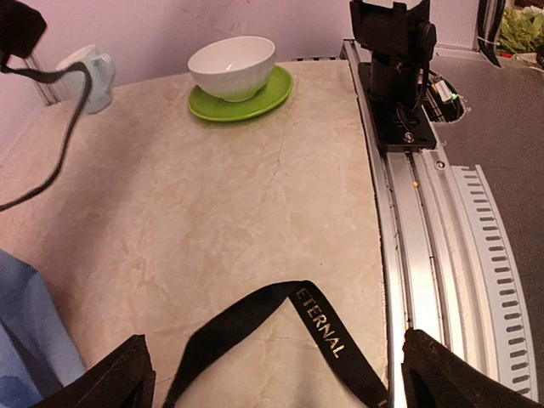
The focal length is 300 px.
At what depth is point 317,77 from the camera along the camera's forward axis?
1.386 ft

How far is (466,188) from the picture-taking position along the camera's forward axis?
0.863ft

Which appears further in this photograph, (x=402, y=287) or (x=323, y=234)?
(x=323, y=234)

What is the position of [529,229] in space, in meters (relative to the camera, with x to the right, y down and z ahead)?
(0.255, 0.024, 0.222)

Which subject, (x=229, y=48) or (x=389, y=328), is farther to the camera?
(x=229, y=48)

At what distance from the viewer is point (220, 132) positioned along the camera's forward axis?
36.9cm

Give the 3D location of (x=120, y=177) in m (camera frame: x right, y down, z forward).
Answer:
(-0.194, -0.035, 0.348)

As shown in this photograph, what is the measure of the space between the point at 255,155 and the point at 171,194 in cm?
10.3

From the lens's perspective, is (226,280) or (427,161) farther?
(427,161)

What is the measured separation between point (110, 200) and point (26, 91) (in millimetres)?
546

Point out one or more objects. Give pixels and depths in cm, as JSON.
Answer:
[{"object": "ribbon", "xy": [319, 319], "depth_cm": 21.6}]

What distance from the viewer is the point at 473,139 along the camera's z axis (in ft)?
0.989

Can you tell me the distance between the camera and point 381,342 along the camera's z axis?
197 mm

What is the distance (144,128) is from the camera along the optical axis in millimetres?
405

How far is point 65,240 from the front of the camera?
0.978ft

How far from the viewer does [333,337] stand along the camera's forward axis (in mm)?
204

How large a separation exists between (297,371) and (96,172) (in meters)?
0.351

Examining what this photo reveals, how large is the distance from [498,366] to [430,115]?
297 mm
